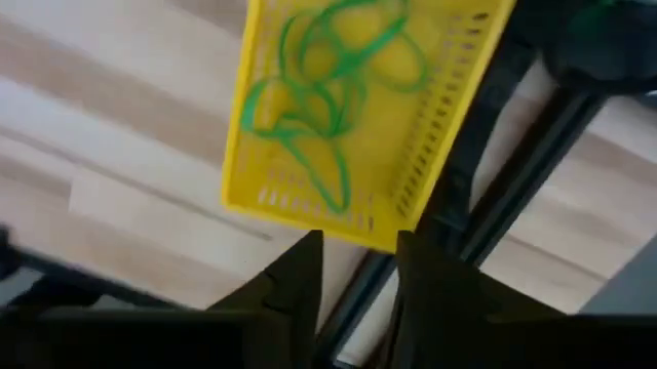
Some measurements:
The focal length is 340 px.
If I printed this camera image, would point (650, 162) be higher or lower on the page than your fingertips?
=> higher
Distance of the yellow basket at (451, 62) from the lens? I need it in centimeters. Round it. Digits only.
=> 19
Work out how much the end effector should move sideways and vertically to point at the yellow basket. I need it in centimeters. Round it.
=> 6 to the right, 6 up
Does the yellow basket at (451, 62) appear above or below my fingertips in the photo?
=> above
